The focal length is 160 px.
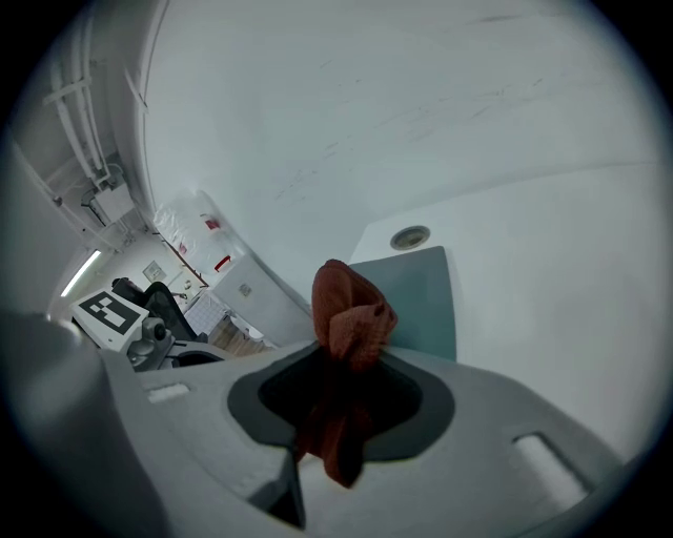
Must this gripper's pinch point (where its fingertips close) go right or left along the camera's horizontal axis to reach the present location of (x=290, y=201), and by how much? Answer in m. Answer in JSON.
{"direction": "left", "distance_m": 0.148}

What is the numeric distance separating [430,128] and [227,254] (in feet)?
3.340

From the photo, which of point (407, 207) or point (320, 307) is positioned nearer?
point (320, 307)

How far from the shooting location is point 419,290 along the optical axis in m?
0.158

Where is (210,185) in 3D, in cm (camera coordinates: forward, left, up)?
(61.7, 63.4, 40.3)

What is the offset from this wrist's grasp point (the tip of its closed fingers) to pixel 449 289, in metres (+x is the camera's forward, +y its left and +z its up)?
(0.029, -0.115, 0.030)

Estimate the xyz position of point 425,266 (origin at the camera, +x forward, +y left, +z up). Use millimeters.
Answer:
(176, -104, 0)

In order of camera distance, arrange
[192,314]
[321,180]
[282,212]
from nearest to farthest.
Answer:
[321,180] < [282,212] < [192,314]

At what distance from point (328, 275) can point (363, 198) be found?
326 millimetres

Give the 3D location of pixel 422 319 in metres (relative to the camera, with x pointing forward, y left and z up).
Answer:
(0.131, -0.077, -0.049)

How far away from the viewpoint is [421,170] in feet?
0.928

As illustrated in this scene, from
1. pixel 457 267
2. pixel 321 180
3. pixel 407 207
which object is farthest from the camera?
pixel 321 180

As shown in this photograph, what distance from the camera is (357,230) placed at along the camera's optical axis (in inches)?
18.04

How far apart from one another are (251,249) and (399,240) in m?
0.826

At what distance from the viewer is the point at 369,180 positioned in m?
0.346

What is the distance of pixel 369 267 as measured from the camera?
24.3cm

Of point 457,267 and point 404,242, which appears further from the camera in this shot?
point 404,242

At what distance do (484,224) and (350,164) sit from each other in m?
0.302

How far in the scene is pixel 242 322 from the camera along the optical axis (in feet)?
2.868

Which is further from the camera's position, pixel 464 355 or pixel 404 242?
pixel 404 242

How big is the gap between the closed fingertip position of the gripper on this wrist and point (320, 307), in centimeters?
2.5

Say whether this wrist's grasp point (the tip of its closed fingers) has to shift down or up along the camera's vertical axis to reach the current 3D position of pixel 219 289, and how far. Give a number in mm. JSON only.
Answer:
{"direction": "down", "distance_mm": 68}

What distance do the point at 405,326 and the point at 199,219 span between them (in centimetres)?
104.4

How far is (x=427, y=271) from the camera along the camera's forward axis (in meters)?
0.170

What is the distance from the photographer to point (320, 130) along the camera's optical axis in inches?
12.12

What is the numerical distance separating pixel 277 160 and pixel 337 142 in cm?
20.2

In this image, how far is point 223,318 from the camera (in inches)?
87.60
